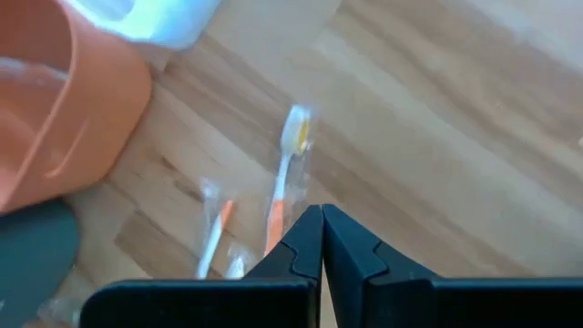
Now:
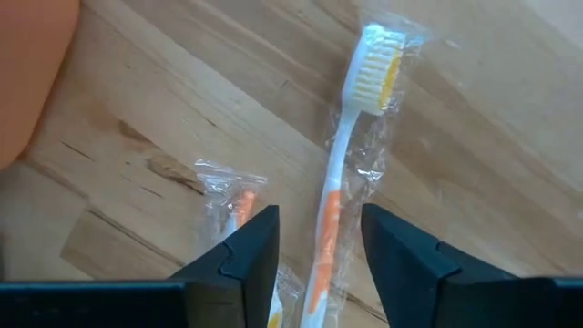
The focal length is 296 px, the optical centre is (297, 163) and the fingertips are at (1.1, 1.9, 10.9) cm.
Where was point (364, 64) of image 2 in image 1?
[290, 126]
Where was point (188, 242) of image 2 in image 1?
[191, 233]
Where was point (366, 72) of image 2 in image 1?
[291, 130]
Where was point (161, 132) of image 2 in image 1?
[184, 164]
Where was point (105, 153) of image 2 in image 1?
[152, 176]
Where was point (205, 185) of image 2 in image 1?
[204, 196]
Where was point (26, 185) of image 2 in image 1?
[104, 195]
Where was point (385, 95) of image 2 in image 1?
[301, 142]
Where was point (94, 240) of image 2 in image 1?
[135, 231]
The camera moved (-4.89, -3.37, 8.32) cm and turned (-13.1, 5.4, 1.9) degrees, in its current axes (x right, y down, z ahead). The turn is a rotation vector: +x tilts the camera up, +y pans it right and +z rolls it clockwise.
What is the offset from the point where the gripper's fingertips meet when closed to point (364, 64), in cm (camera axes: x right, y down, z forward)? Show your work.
In image 1: (290, 126)
Lens distortion: small
Corrected for the turn = (290, 126) rotated by (13.1, -5.4, -1.9) degrees = (258, 54)
Shift in x = 258 - 364 = -106 px
Pixels from centre = 258 - 297 = -39 px
Depth = (focal length * move right - pixels from centre * move ahead) / shift = (296 * (-4.89) - (-39) * 8.32) / (-106) = (-1447.44 - (-324.48)) / (-106) = -1122.96 / (-106) = 10.6 cm
Right of the camera = (x - centre x) * depth / focal length = (364 - 297) * 10.6 / 296 = 2.4 cm
Down from the camera = (y - centre y) * depth / focal length = (64 - 163) * 10.6 / 296 = -3.5 cm
From the fingertips = (right, down, depth) - fingertips = (2.4, -3.5, 10.6) - (1.1, 1.9, 10.9) = (1.3, -5.4, -0.3) cm
Between the fingers? no
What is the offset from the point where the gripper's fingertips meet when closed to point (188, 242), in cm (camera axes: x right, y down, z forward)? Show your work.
In image 1: (191, 233)
Lens distortion: small
Corrected for the turn = (191, 233) rotated by (13.1, -5.4, -1.9) degrees = (163, 169)
Shift in y = 169 - 242 = -73 px
Pixels from centre = 169 - 163 = 6 px
Depth = (focal length * move down - pixels from centre * move ahead) / shift = (296 * (-3.37) - 6 * 8.32) / (-73) = (-997.52 - 49.92) / (-73) = -1047.44 / (-73) = 14.3 cm
Right of the camera = (x - centre x) * depth / focal length = (188 - 297) * 14.3 / 296 = -5.3 cm
Down from the camera = (y - centre y) * depth / focal length = (242 - 163) * 14.3 / 296 = 3.8 cm
From the fingertips = (right, down, depth) - fingertips = (-5.3, 3.8, 14.3) - (1.1, 1.9, 10.9) = (-6.4, 1.9, 3.4) cm
Between the fingers? no
